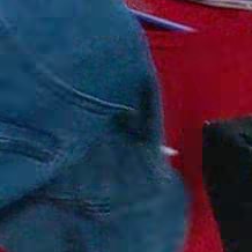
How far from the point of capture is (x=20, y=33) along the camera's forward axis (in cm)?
25.6

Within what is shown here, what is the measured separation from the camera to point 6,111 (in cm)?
27.6

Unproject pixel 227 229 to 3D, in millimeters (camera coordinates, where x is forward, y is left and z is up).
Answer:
(97, -19, -20)

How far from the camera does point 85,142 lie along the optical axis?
29.5cm

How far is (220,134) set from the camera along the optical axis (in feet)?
0.323

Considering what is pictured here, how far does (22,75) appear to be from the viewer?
0.267 meters

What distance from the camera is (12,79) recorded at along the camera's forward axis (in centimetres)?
26.8

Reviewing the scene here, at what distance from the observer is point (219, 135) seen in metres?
0.098

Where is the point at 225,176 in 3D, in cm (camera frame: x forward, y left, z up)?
(9.7, -1.9, -1.0)

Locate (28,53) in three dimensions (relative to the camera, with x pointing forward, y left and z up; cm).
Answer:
(26.2, 5.6, 4.1)

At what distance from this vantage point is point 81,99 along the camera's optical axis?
0.905 ft

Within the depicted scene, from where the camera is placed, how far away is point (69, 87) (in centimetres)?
27.1
